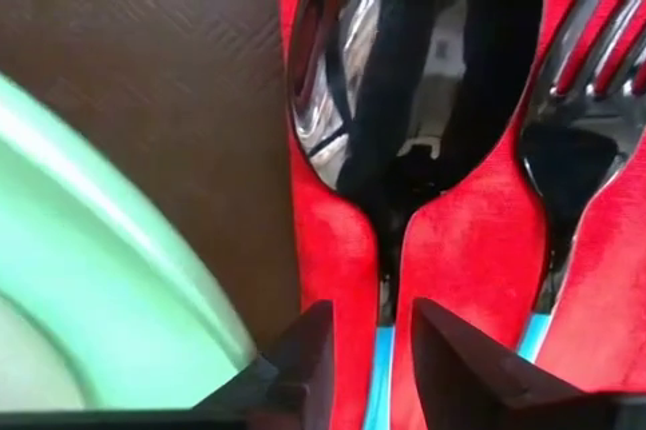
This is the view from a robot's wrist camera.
1. If the gripper must move away from the fork seen at [589, 106], should it shift left or right in this view? Return JSON.
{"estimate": "left"}
2. With the camera looking straight north, which compass direction, east or west, leads from the spoon seen at [408, 120] toward the fork seen at [589, 106]? Return JSON.
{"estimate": "east"}
